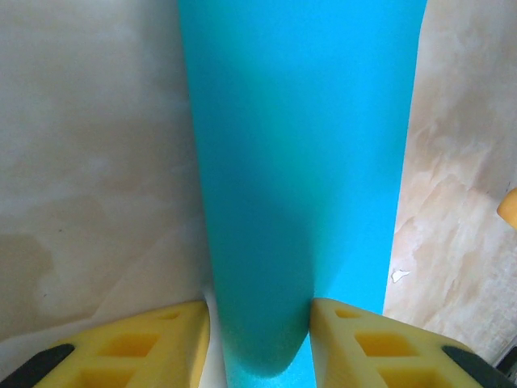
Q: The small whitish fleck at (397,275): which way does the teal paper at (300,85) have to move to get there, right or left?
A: right
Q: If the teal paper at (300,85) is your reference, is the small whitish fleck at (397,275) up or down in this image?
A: down
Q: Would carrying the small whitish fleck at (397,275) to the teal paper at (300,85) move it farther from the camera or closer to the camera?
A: closer
